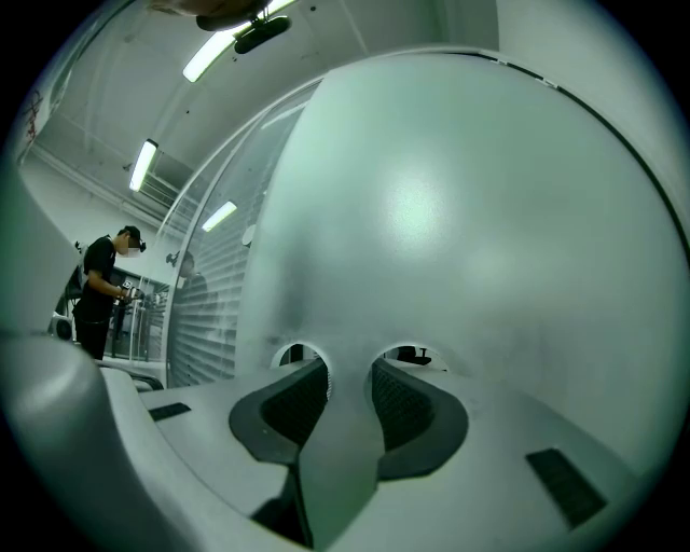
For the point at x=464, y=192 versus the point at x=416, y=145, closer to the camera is the point at x=464, y=192.
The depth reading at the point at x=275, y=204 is 16.7 cm.
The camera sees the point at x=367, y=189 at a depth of 14.3 cm.
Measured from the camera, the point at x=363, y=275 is 12.7 cm away.
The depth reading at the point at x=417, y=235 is 12.3 cm.
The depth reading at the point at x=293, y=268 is 14.1 cm.
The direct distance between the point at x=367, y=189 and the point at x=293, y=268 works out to 10.1 cm.
